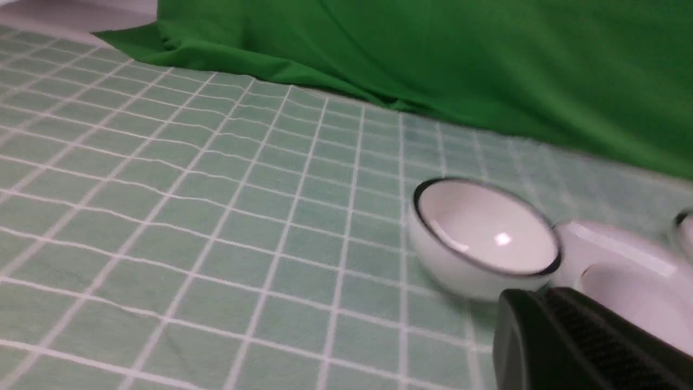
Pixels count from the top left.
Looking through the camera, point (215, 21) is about 60 cm away.
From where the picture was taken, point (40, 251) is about 29 cm away.
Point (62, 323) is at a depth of 26 cm.
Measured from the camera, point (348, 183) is 45 cm away.
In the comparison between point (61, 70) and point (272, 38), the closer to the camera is point (61, 70).
